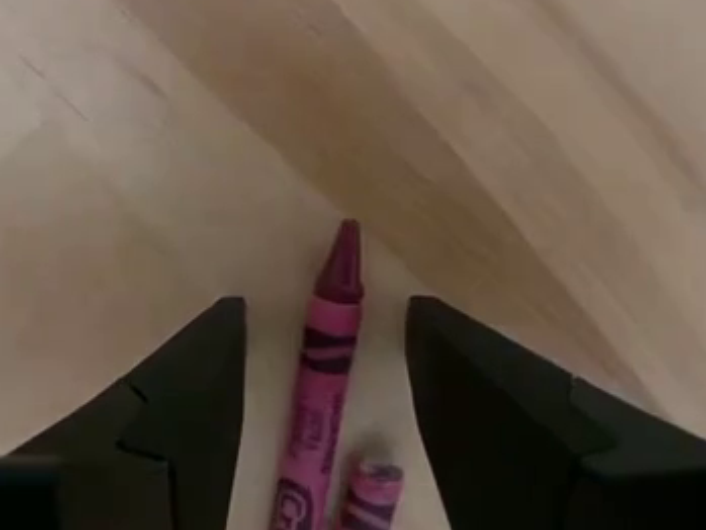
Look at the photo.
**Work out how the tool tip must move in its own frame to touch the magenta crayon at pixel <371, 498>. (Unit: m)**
Right 0.007 meters, down 0.029 meters, back 0.010 meters.

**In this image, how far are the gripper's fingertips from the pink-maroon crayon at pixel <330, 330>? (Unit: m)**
0.005 meters.

